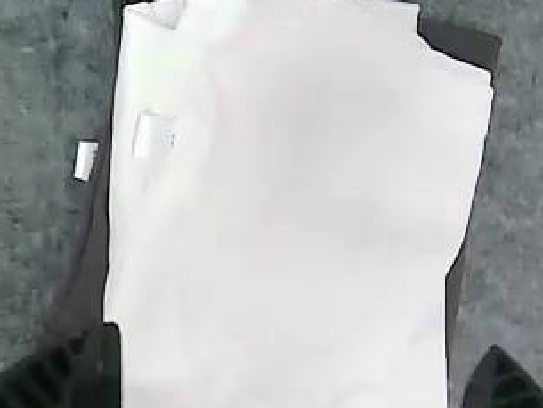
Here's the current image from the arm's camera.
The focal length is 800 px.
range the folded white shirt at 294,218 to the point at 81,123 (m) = 0.09
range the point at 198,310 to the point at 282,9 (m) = 0.10
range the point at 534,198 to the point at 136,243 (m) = 0.19
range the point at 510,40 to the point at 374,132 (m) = 0.11
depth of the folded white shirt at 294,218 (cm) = 27
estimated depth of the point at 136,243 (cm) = 26
